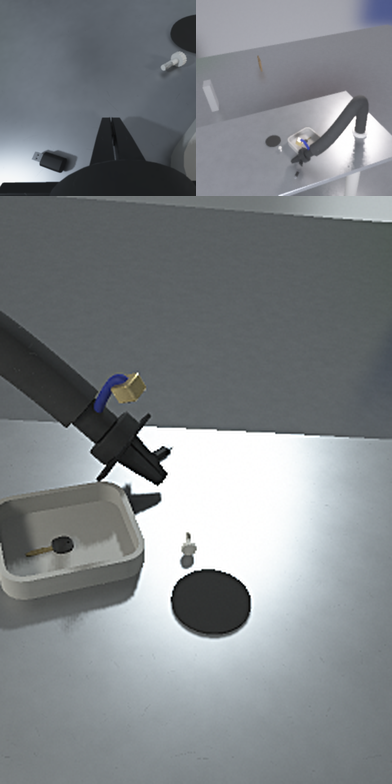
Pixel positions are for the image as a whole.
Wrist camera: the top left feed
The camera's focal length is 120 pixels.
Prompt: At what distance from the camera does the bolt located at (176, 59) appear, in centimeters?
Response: Roughly 15.5 centimeters.

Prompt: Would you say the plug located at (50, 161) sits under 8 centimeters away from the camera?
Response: no

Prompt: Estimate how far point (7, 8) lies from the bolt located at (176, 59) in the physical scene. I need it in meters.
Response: They're about 0.506 meters apart.

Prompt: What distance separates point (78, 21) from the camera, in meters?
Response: Close to 0.272 meters.

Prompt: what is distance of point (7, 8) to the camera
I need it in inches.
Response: 15.3 inches or so.

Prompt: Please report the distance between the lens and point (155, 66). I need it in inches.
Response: 6.8 inches from the camera.

